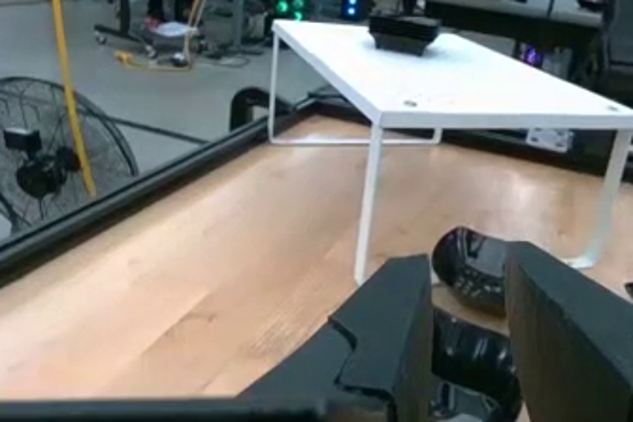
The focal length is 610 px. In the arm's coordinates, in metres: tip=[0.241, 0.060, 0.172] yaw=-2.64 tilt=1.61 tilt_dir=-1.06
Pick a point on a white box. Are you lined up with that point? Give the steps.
White box: at (438, 95)
Spot straight below the gripper: below the picture
Gap right in the picture ≈ 0.017 m
Gap up in the picture ≈ 0.327 m
Picture right, in the arm's axes = (cos(yaw), sin(yaw)) = (cos(-2.64), sin(-2.64)) = (-0.877, -0.481)
Picture up, in the arm's axes = (-sin(yaw), cos(yaw)) = (0.481, -0.877)
Move = gap right * picture right + gap up * picture up = 0.017 * (-0.877, -0.481) + 0.327 * (0.481, -0.877) = (0.142, -0.295) m
New position = tip + move = (0.241, 0.060) + (0.142, -0.295) = (0.383, -0.235) m
Distance to move = sqrt(0.142^2 + (-0.295)^2) = 0.327 m
Lined up (within 0.02 m)? 0.327 >= 0.02, so no
